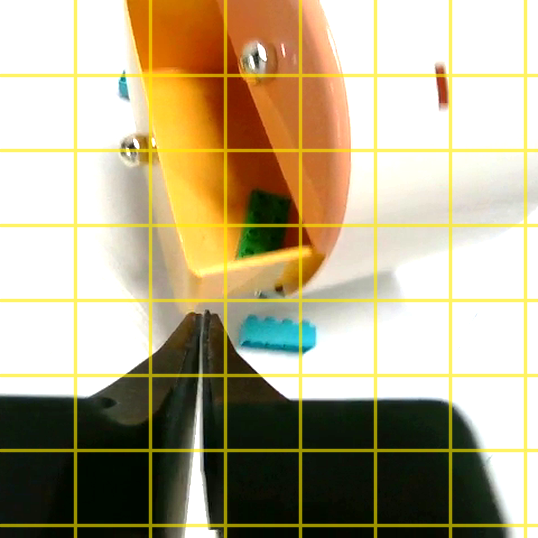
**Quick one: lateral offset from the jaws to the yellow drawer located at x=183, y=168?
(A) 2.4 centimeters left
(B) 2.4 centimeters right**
A

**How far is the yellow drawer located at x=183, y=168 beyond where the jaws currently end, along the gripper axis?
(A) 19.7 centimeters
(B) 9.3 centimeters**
A

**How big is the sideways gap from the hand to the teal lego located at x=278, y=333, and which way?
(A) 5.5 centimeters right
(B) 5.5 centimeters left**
A

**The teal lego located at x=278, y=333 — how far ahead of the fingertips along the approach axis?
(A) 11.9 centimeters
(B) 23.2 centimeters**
A

